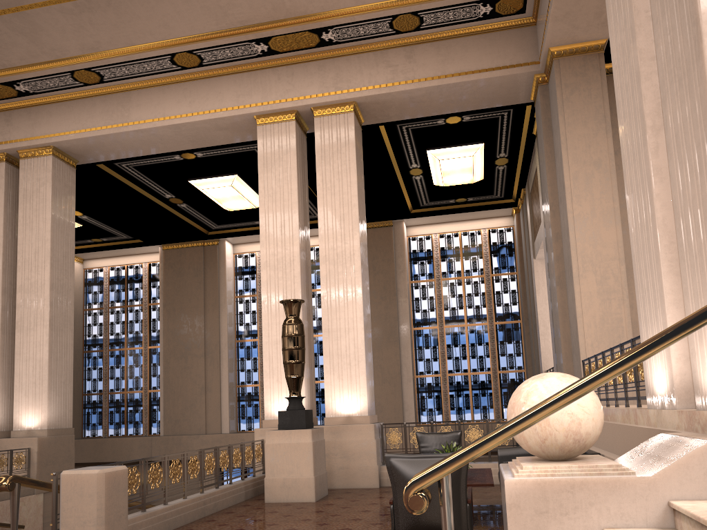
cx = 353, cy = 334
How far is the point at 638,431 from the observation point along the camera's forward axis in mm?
4541

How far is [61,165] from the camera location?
38.3 ft

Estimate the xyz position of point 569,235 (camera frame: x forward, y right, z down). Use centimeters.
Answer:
(864, 308, -141)

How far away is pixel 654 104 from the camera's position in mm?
4055

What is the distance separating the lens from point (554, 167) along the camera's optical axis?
9489mm

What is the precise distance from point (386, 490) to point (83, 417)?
13.3m

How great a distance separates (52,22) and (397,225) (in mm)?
9713

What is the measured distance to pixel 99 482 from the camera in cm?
469

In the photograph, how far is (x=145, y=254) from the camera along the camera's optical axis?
1901cm

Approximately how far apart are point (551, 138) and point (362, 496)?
6212 millimetres

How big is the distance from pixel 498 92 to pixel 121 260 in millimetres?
13356

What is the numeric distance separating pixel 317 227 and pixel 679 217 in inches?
556

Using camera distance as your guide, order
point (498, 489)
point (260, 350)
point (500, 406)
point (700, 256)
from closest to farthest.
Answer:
point (700, 256) → point (498, 489) → point (500, 406) → point (260, 350)

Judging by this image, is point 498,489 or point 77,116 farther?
point 77,116

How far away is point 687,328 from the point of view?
228 cm

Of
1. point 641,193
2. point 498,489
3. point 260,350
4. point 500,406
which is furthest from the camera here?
point 260,350

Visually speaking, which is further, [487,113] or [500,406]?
[500,406]

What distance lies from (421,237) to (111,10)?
1013 centimetres

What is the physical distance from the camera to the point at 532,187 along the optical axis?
1379 centimetres

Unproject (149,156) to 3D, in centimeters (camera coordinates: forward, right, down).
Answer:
(1208, -405, -353)

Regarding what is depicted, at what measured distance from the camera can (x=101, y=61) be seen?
10.3 m

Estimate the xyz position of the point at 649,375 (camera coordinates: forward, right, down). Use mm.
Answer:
(4380, 2130, 295)

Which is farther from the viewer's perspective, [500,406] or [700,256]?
[500,406]
